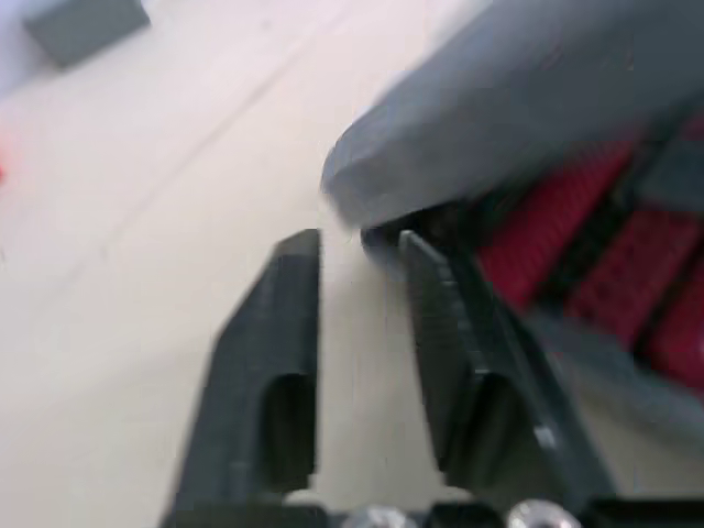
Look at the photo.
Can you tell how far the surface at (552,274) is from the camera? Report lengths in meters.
0.104 m or so.

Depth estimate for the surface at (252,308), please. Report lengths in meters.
Its depth is about 0.066 m.

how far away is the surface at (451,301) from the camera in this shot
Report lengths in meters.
Looks like 0.065 m.

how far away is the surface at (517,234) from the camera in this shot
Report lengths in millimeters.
110 mm.

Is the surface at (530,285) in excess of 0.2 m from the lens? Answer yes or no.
no

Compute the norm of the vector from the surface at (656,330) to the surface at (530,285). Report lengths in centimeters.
About 2.7 cm apart.

